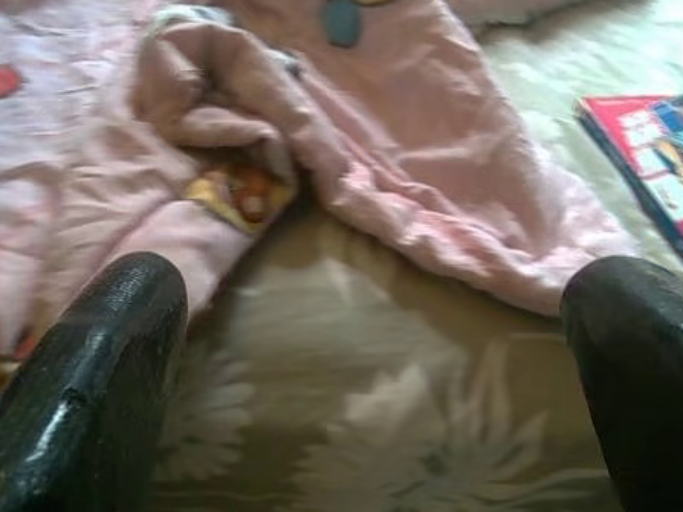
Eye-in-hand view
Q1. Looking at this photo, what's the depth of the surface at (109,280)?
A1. 8.8 cm

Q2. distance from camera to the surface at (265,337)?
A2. 28.4 cm

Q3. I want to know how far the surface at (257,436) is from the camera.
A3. 28.0 cm

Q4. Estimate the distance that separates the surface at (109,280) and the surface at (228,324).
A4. 20.0 cm

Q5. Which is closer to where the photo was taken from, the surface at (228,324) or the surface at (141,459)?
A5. the surface at (141,459)

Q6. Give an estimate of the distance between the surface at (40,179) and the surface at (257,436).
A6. 17.8 cm

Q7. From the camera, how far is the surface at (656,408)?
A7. 7.4 cm

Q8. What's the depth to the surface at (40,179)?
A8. 32.5 cm

